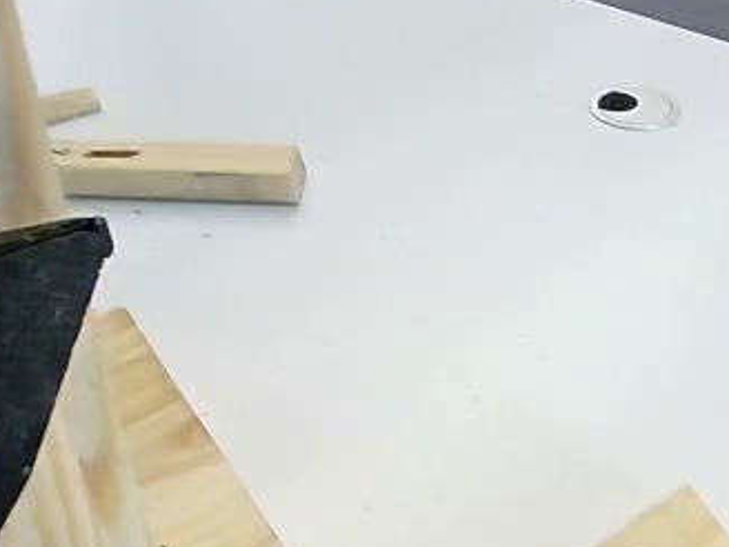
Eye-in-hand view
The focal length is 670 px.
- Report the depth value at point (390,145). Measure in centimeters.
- 42.7 centimeters.
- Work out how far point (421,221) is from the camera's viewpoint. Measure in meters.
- 0.365 meters.
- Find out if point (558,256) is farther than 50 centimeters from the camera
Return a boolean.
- False
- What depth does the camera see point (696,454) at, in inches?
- 9.8 inches.
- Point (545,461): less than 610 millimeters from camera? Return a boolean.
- True
